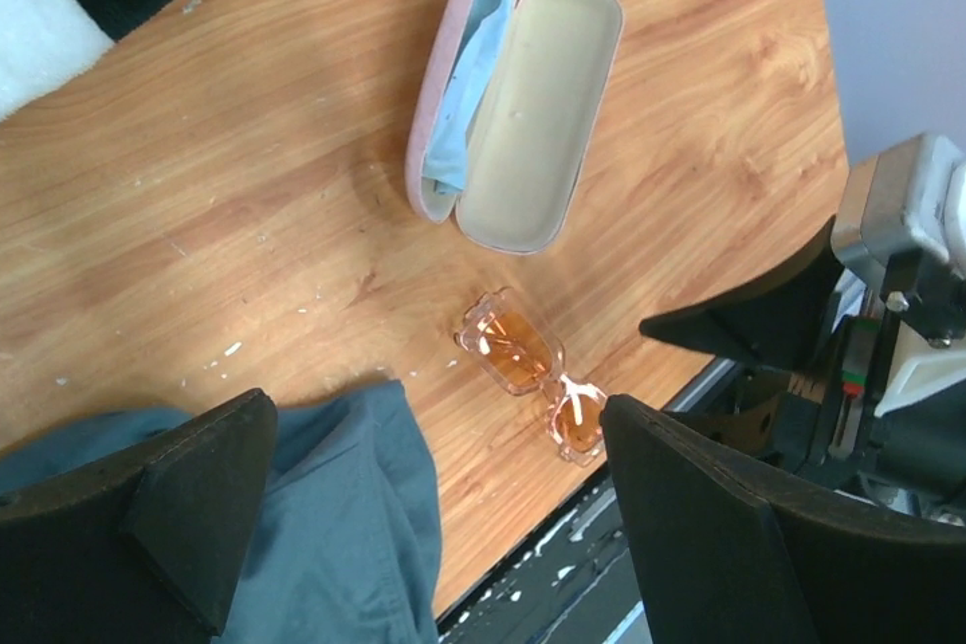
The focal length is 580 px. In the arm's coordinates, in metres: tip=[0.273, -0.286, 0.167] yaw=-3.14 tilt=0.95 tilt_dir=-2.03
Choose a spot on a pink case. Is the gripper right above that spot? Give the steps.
Pink case: pixel (535, 114)
Spot straight below the gripper: (269, 346)
Gap right in the picture ≈ 0.148 m
Gap up in the picture ≈ 0.133 m
Picture right, in the arm's axes = (cos(yaw), sin(yaw)) = (cos(-3.14), sin(-3.14)) = (-1.000, -0.002)
Picture up, in the arm's axes = (-sin(yaw), cos(yaw)) = (0.002, -1.000)
Move = gap right * picture right + gap up * picture up = 0.148 * (-1.000, -0.002) + 0.133 * (0.002, -1.000) = (-0.148, -0.133) m
Target = tip + move = (0.273, -0.286) + (-0.148, -0.133) = (0.125, -0.419) m
Distance to move = sqrt((-0.148)^2 + (-0.133)^2) = 0.199 m
Lined up (within 0.02 m)? 0.199 >= 0.02, so no
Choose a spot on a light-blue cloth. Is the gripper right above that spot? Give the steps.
Light-blue cloth: pixel (480, 43)
Spot straight below the gripper: (269, 346)
Gap right in the picture ≈ 0.091 m
Gap up in the picture ≈ 0.151 m
Picture right, in the arm's axes = (cos(yaw), sin(yaw)) = (cos(-3.14), sin(-3.14)) = (-1.000, -0.002)
Picture up, in the arm's axes = (-sin(yaw), cos(yaw)) = (0.002, -1.000)
Move = gap right * picture right + gap up * picture up = 0.091 * (-1.000, -0.002) + 0.151 * (0.002, -1.000) = (-0.091, -0.151) m
Target = tip + move = (0.273, -0.286) + (-0.091, -0.151) = (0.182, -0.437) m
Distance to move = sqrt((-0.091)^2 + (-0.151)^2) = 0.176 m
Lined up (within 0.02 m)? 0.176 >= 0.02, so no
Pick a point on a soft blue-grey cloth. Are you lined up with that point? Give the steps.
Soft blue-grey cloth: pixel (342, 556)
Spot straight below the gripper: (269, 346)
Gap right in the picture ≈ 0.032 m
Gap up in the picture ≈ -0.105 m
Picture right, in the arm's axes = (cos(yaw), sin(yaw)) = (cos(-3.14), sin(-3.14)) = (-1.000, -0.002)
Picture up, in the arm's axes = (-sin(yaw), cos(yaw)) = (0.002, -1.000)
Move = gap right * picture right + gap up * picture up = 0.032 * (-1.000, -0.002) + (-0.105) * (0.002, -1.000) = (-0.032, 0.105) m
Target = tip + move = (0.273, -0.286) + (-0.032, 0.105) = (0.241, -0.181) m
Distance to move = sqrt((-0.032)^2 + 0.105^2) = 0.110 m
Lined up (within 0.02 m)? 0.110 >= 0.02, so no
